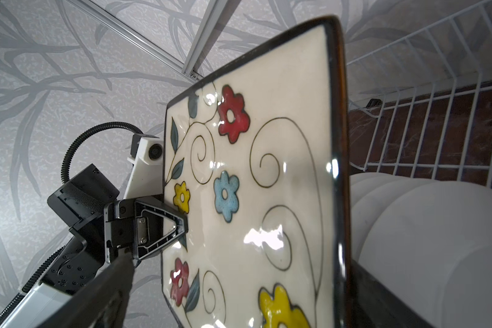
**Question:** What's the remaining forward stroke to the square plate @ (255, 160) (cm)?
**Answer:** 4.7 cm

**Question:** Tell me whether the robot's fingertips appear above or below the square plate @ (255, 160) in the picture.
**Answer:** below

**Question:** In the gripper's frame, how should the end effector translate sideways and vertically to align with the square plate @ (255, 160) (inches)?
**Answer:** 0.7 in right, 0.9 in up

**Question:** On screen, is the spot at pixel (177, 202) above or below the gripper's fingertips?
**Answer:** above

